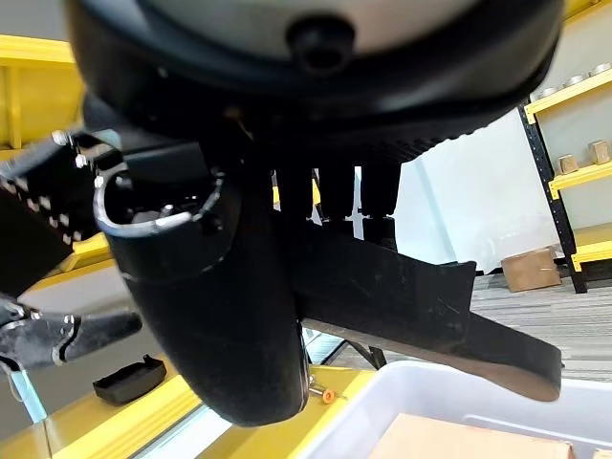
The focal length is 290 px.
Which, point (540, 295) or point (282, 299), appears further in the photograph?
point (540, 295)

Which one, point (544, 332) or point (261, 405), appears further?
point (544, 332)

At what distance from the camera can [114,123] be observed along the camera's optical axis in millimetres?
54

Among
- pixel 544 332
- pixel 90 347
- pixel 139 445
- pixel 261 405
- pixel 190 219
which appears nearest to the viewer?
pixel 190 219

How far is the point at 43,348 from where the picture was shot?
0.149m

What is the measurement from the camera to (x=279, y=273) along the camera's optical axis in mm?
66

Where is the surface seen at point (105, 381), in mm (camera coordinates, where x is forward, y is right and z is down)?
(752, -523, 373)

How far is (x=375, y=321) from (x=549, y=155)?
6.259 feet

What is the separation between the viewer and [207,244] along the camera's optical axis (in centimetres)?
5.5

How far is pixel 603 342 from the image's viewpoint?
105.0 cm

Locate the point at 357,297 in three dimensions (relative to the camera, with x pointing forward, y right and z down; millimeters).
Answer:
(76, 14, 16)

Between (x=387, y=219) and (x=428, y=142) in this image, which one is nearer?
(x=428, y=142)

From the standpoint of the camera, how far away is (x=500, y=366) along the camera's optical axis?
9.1 cm

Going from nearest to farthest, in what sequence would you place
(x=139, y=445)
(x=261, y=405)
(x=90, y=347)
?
(x=261, y=405) < (x=90, y=347) < (x=139, y=445)

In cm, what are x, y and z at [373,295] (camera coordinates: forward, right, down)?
(7.8, 1.8, 1.5)

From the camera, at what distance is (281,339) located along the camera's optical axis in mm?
68

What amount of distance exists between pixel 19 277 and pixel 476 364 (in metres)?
0.248

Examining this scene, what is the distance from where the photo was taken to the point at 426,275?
0.281 feet

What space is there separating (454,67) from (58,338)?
0.205 m

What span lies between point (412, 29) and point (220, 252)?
48mm

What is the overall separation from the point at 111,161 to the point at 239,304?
187 millimetres

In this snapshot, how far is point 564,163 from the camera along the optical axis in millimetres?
1420

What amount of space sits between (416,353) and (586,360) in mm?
1405
